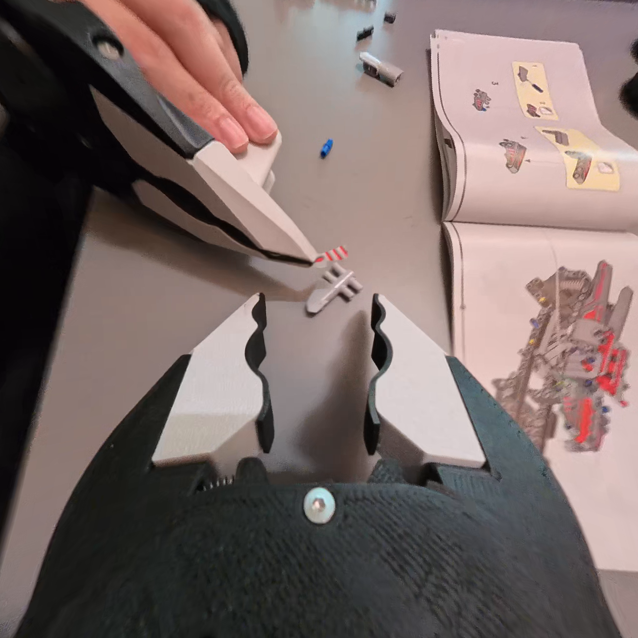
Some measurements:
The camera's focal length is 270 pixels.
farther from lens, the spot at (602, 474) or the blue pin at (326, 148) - The blue pin at (326, 148)
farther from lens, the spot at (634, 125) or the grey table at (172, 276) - The spot at (634, 125)
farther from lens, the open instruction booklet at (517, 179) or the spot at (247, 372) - The open instruction booklet at (517, 179)
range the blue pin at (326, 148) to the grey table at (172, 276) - 141 millimeters
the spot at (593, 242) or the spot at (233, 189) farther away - The spot at (593, 242)
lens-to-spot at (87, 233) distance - 181 millimeters
